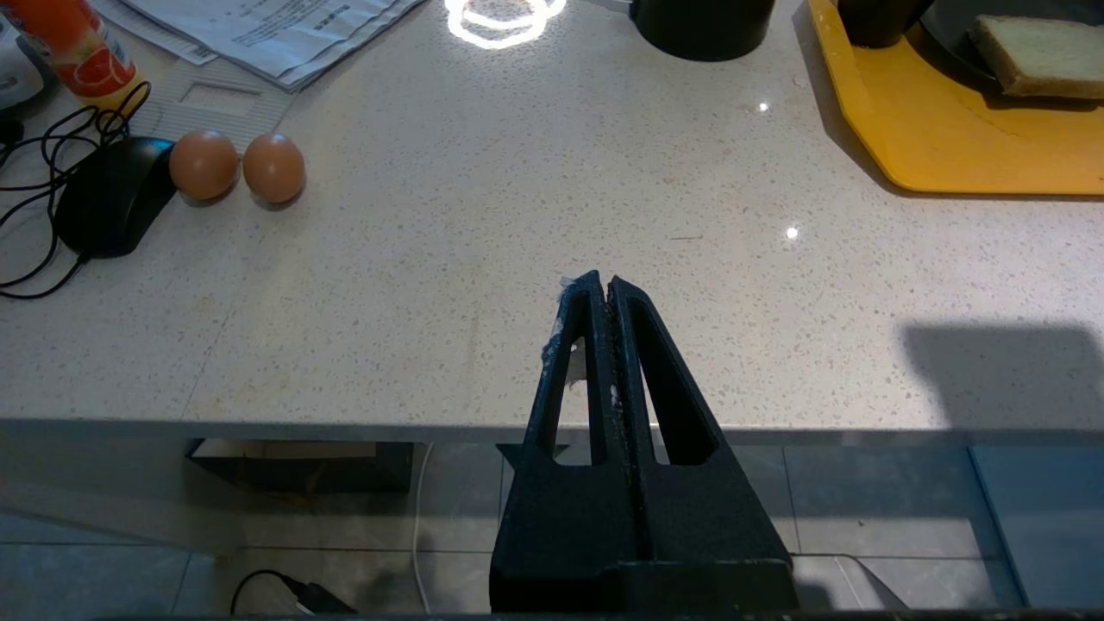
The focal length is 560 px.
Edge to edge, the black mouse at (121,188) spans 7.3 cm.
Edge to edge, the egg at (273,171) spans 5.0 cm.
Tip to tip, the black mouse at (121,188) measures about 11.1 cm.
